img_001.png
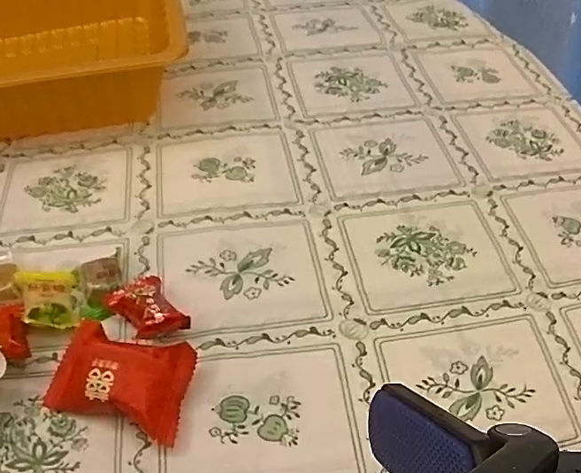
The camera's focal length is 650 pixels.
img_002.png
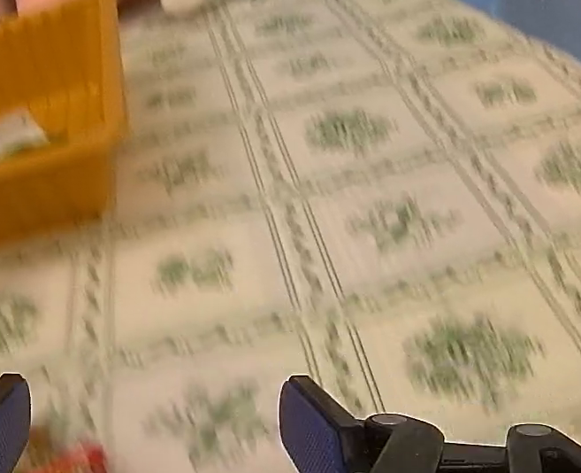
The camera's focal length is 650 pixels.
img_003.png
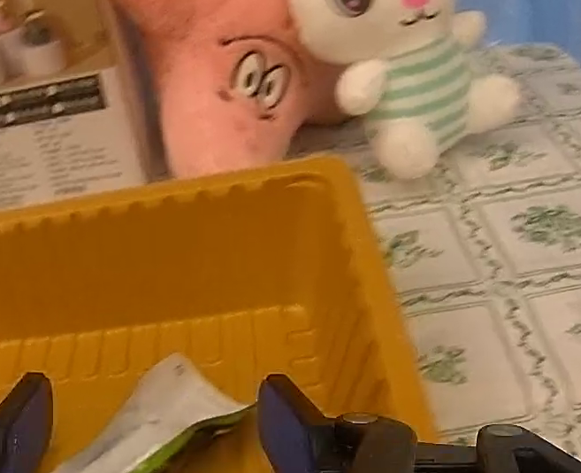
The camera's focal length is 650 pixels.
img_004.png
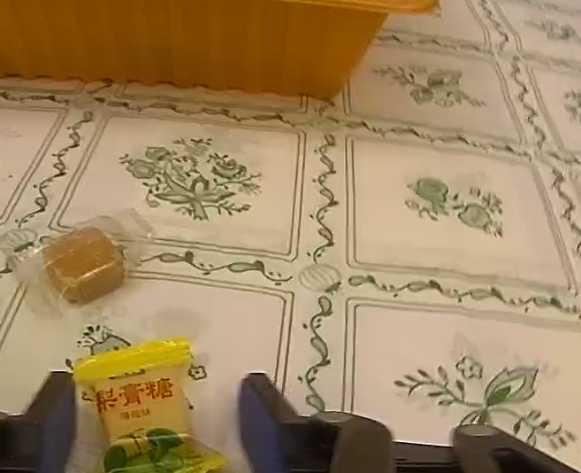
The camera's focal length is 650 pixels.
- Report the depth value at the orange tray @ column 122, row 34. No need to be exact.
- It's roughly 26 cm from the lens.
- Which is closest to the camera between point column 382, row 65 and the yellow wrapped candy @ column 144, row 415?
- I'd say the yellow wrapped candy @ column 144, row 415.
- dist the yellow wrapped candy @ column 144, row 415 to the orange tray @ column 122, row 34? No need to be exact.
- My estimate is 17 cm.
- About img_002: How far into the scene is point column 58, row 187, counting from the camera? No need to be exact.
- About 32 cm from the camera.
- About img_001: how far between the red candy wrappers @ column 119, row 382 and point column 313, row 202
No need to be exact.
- approx 17 cm
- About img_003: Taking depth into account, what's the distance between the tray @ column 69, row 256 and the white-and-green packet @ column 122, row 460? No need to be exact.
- Straight line: 11 cm.
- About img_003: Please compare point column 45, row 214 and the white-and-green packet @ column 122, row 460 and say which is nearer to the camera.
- That would be the white-and-green packet @ column 122, row 460.
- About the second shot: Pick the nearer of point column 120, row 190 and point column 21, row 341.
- It looks like point column 21, row 341 is nearer.
